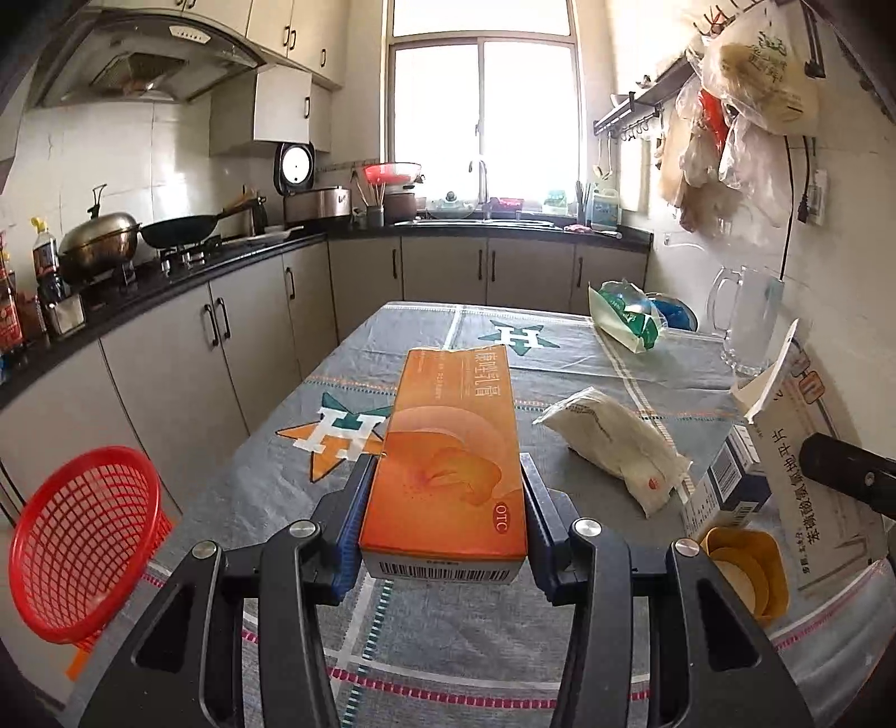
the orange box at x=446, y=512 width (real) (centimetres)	4.5
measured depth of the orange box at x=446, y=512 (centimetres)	9.1
